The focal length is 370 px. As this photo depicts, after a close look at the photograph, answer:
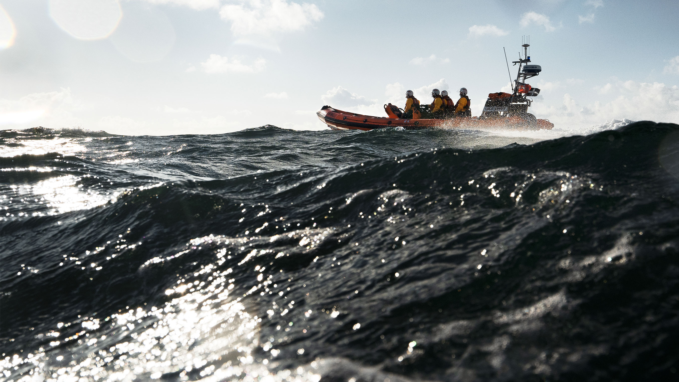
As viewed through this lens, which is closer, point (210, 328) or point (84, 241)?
point (210, 328)

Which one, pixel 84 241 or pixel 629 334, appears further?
pixel 84 241

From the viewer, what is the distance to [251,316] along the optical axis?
1827 millimetres

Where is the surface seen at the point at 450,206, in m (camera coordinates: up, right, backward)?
(-0.11, 0.77, -2.58)

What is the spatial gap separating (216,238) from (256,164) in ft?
18.1

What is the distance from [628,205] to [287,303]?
190 centimetres

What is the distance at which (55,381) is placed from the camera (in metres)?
1.72

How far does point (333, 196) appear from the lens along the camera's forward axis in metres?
3.27

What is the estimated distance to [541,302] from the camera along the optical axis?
1438 millimetres

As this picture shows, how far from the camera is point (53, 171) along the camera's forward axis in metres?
6.18

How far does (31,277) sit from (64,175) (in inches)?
151

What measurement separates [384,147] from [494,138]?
340 centimetres

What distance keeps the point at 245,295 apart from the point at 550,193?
1972mm

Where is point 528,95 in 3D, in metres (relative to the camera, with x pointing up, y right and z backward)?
(4.50, 8.93, -17.59)

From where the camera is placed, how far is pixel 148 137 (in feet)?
56.2

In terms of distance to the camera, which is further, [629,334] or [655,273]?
[655,273]

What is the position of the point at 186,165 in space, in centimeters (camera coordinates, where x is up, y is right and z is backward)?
(54, -325, -792)

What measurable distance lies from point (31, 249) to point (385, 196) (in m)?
3.08

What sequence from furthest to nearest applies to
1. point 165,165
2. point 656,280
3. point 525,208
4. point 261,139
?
point 261,139 → point 165,165 → point 525,208 → point 656,280

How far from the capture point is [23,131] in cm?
1728

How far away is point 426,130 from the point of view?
14.9 m

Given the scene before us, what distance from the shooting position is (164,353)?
1.71m

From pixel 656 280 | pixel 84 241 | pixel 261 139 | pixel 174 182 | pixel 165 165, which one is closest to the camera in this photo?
pixel 656 280
